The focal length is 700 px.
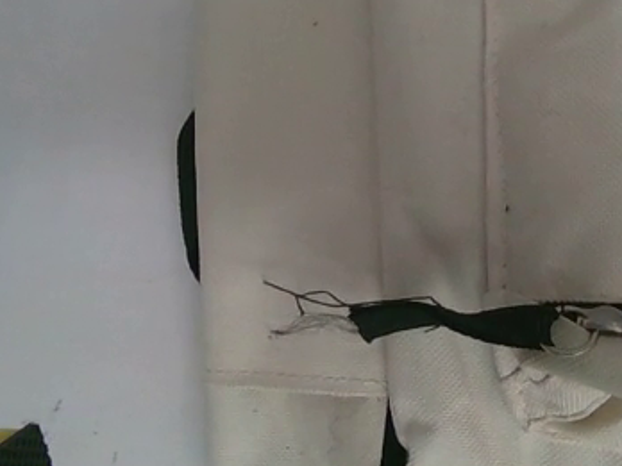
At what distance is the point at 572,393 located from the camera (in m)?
0.17

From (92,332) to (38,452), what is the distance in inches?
4.85

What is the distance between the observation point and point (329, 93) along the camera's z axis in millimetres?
198

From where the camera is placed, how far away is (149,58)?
22.4 centimetres

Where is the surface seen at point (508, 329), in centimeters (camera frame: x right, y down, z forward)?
(4.6, 2.3, 16.1)

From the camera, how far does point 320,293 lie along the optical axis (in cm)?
19.6

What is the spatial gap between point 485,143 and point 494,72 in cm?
1.9

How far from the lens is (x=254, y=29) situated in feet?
0.67

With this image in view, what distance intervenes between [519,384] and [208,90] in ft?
0.39

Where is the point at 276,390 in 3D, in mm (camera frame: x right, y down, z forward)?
(-9, 44, 201)

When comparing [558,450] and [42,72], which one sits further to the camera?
[42,72]

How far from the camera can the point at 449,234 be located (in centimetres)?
18.1

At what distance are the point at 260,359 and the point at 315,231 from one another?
3.9 cm

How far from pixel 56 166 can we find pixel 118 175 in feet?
0.06

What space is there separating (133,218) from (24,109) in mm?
48

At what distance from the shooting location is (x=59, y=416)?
216 mm

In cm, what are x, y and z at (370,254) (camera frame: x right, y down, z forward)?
(1.7, 0.6, 19.2)

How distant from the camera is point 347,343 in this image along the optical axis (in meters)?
0.19

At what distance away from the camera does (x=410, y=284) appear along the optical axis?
184 mm
